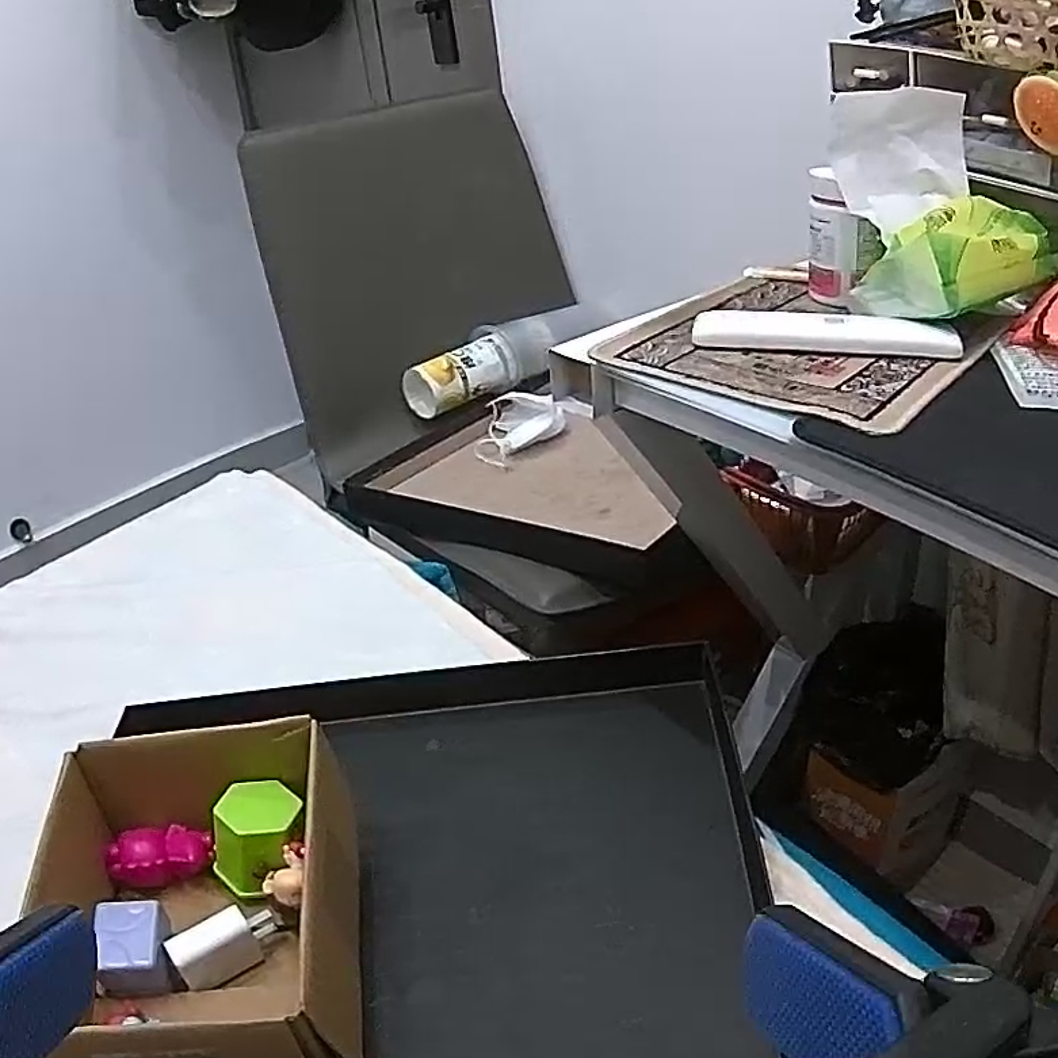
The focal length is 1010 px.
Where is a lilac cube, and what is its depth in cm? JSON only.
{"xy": [128, 925], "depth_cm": 52.6}
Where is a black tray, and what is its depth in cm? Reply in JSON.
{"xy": [557, 840], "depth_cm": 59.5}
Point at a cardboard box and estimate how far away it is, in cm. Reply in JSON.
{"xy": [270, 1042], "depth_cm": 42.1}
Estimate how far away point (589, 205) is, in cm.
114.9
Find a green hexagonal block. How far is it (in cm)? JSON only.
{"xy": [255, 816], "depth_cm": 56.2}
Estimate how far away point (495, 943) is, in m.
0.546
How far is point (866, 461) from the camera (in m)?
0.453
